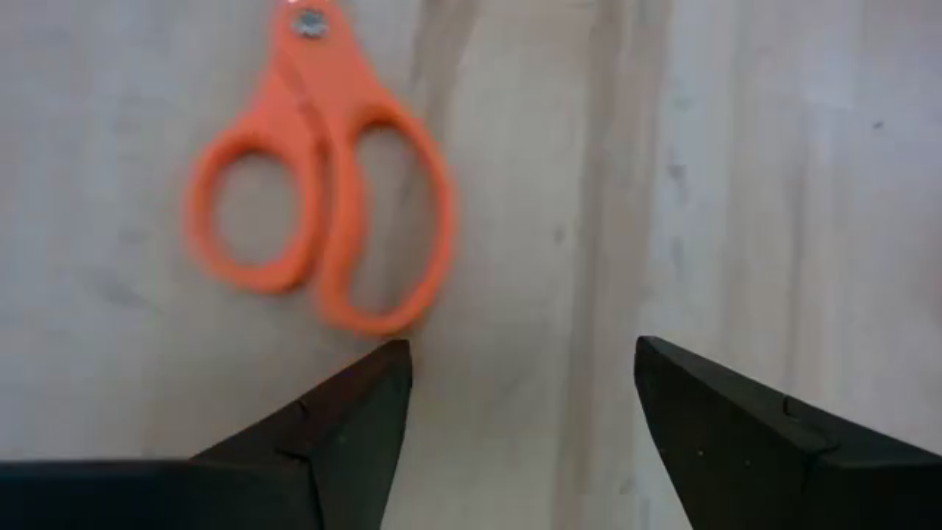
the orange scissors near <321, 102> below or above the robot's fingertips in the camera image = Above.
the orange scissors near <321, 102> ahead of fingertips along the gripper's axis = 0.019 m.
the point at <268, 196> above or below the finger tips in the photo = Above.
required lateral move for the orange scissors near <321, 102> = Left.
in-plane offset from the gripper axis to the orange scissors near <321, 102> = Left by 0.045 m, then up by 0.054 m.
